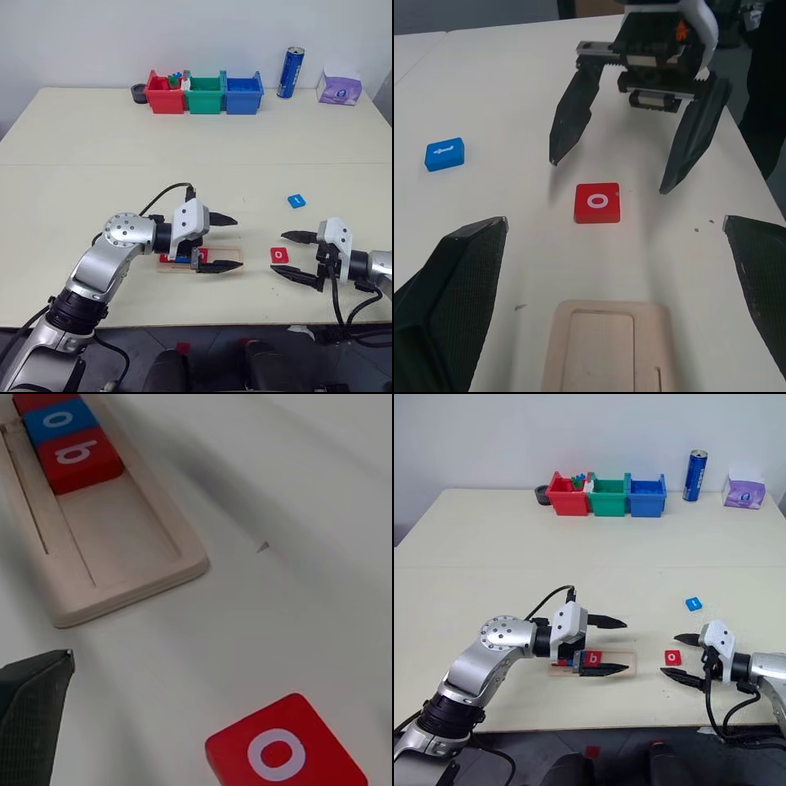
> Depth estimate for the wooden tray at pixel (103, 534), please. [millimeters]
184
> Is it the case that the spot at pixel (296, 646) is closer to the camera than the spot at pixel (200, 780)? (yes/no)
no
> depth from camera for the spot at pixel (154, 539)
[millimeters]
181
> Can you see whether the spot at pixel (125, 577) or the spot at pixel (291, 476) is farther from the camera?
spot at pixel (291, 476)
> What depth does the camera see the spot at pixel (146, 568) at, in millimeters?
172
